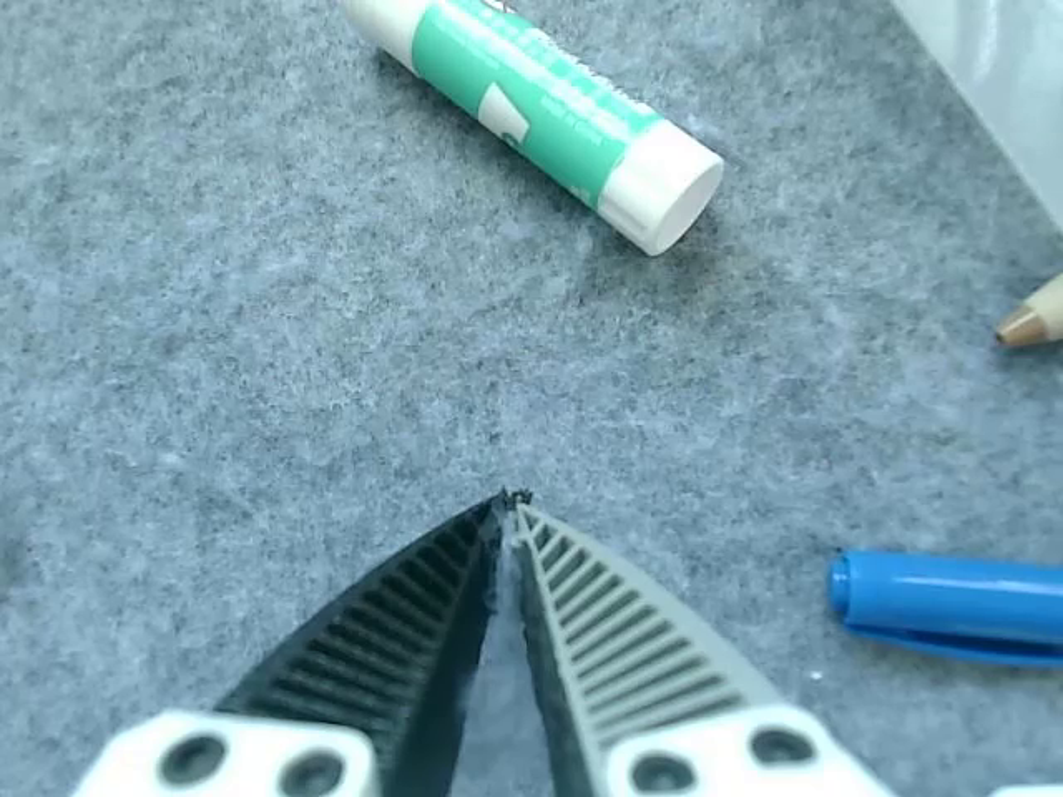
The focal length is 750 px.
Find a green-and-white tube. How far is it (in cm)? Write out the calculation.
Pixel: (633, 166)
Opposite edges: (500, 135), (564, 52)
Span in the image = sqrt((564 - 500)^2 + (135 - 52)^2) = 105 px
Physical span ≈ 1.8 cm
Depth = focal length * physical span / span in the image = 750 * 1.8 / 105 = 12.9 cm
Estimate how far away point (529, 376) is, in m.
0.143
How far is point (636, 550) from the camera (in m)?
0.135
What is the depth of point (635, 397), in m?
0.138
